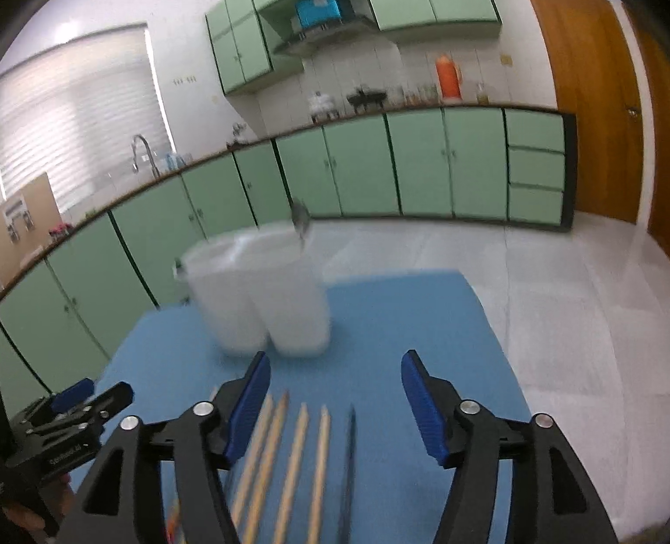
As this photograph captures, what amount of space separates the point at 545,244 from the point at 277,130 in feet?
8.545

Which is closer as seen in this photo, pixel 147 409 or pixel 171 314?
pixel 147 409

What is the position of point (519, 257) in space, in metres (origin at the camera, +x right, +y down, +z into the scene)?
(0.970, -0.087, 1.181)

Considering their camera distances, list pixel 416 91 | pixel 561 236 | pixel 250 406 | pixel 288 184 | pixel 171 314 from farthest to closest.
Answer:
1. pixel 288 184
2. pixel 416 91
3. pixel 561 236
4. pixel 171 314
5. pixel 250 406

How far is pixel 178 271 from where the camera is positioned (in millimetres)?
249

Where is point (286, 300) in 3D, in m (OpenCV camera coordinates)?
(-0.044, 0.026, 0.242)

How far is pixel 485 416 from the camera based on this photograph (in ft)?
0.211

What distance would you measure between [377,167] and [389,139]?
0.222 metres

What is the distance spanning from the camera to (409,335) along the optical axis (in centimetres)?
27.6

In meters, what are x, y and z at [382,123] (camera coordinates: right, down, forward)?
(0.298, -0.951, 1.509)

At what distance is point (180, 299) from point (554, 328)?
1905mm

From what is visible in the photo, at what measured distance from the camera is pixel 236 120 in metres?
2.208

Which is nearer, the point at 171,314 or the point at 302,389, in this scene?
the point at 302,389

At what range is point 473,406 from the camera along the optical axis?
0.228 feet

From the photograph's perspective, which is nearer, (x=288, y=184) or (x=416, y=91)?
(x=416, y=91)

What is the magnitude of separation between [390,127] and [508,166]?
766 mm

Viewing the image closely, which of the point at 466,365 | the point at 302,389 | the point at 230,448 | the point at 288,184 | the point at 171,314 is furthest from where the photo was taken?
the point at 288,184

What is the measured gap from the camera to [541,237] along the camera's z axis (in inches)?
50.66

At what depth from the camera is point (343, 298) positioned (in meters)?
0.360

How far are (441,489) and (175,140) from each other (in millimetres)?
2440

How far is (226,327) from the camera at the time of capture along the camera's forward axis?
0.274 m

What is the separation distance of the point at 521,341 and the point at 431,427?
3.150 feet

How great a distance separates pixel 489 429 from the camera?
0.058m
